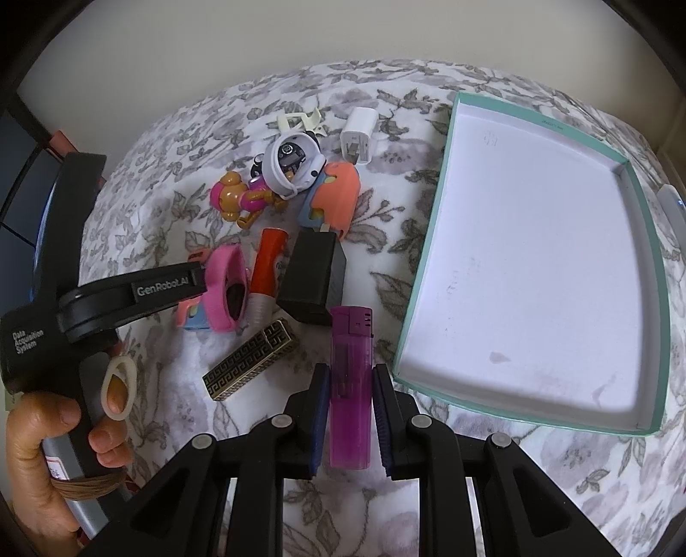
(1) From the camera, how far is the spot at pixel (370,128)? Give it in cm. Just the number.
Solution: 19.2
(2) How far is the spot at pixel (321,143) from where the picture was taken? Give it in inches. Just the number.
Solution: 9.8
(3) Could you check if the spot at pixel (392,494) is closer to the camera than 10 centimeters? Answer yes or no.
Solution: no
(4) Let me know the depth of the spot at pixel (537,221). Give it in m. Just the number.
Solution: 0.167
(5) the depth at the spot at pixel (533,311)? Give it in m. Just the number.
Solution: 0.149
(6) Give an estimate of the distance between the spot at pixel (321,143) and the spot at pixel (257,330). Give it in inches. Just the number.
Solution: 8.1
